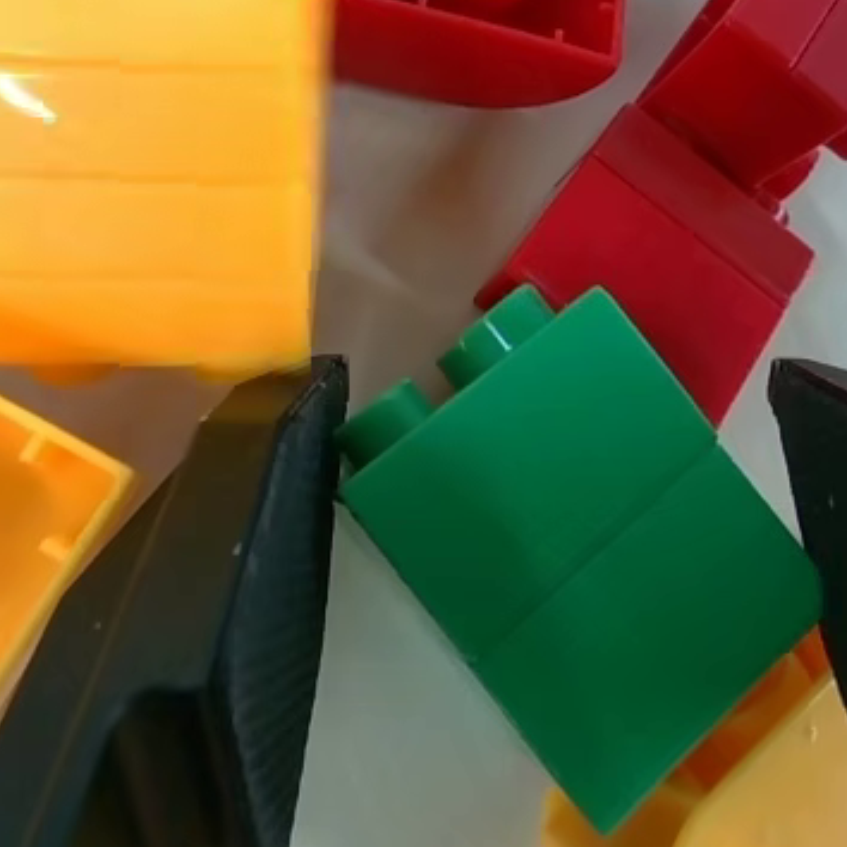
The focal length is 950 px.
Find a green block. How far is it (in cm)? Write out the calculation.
Pixel: (563, 513)
Endpoints: (445, 354), (719, 717)
Size in pixels = √((719 - 445)² + (717 - 354)²) = 455 px
Physical size ≈ 4.2 cm
Distance from the camera = focal length × physical size / size in pixels = 950 × 4.2 / 455 = 8.8 cm
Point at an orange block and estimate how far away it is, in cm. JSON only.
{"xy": [106, 34], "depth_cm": 7.5}
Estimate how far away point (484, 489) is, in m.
0.085
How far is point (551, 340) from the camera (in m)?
0.089
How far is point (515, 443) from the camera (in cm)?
8.7
